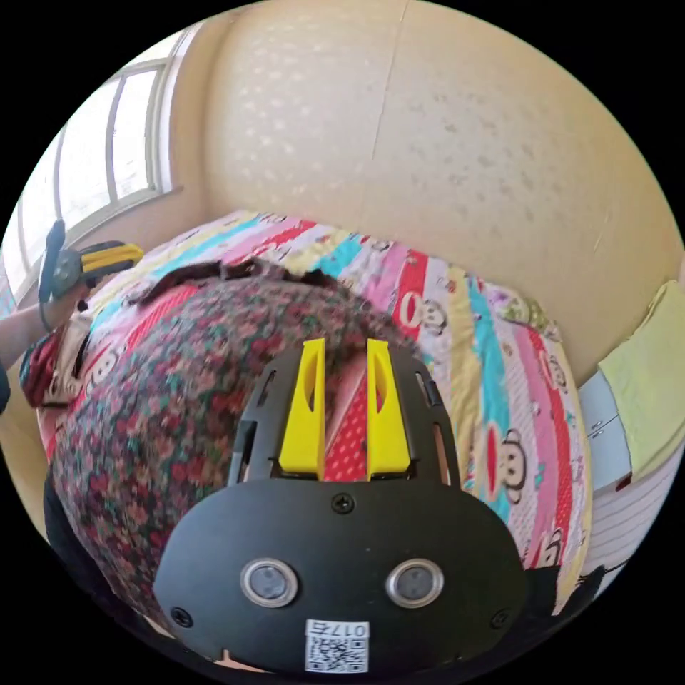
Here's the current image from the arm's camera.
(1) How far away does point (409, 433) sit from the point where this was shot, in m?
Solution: 0.068 m
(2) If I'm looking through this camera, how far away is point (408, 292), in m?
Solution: 0.722 m
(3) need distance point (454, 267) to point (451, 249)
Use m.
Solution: 0.105 m
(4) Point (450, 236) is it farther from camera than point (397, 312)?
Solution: yes
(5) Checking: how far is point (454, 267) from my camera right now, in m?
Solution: 0.952 m
